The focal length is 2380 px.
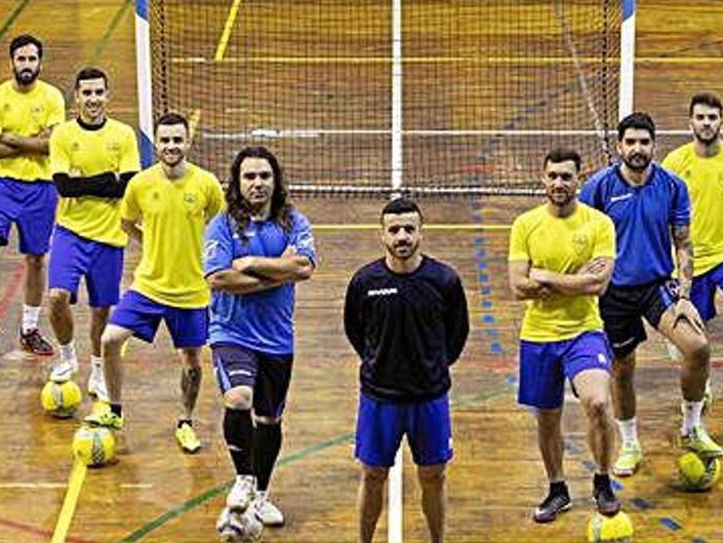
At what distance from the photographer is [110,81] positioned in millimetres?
23887

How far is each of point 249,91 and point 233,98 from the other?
0.86 ft

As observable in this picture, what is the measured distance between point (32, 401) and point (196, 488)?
6.09 feet

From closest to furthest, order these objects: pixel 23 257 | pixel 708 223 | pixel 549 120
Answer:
pixel 708 223
pixel 23 257
pixel 549 120

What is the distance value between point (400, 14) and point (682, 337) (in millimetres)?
13220

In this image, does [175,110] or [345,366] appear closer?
[345,366]

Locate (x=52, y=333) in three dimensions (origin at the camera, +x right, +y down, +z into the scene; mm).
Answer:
(-2193, 437, 16901)

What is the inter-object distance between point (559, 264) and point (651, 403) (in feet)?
8.63

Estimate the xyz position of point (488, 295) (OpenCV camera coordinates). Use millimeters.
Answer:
(946, 175, 17663)

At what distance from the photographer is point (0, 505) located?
45.8ft

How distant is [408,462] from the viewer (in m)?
14.6

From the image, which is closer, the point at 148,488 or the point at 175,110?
the point at 148,488

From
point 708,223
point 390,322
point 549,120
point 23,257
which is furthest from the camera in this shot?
point 549,120

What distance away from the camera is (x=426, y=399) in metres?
12.5

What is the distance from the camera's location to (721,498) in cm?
1403

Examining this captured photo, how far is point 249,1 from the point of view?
89.4 ft

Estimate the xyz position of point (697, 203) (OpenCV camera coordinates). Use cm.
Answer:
(207, -42, 1462)

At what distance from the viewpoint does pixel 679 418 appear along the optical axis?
15261mm

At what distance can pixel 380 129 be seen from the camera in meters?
22.0

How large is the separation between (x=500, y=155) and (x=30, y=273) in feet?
20.5

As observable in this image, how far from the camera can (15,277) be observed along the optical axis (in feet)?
59.3

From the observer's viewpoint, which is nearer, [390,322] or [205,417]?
[390,322]

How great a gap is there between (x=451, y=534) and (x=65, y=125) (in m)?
3.66
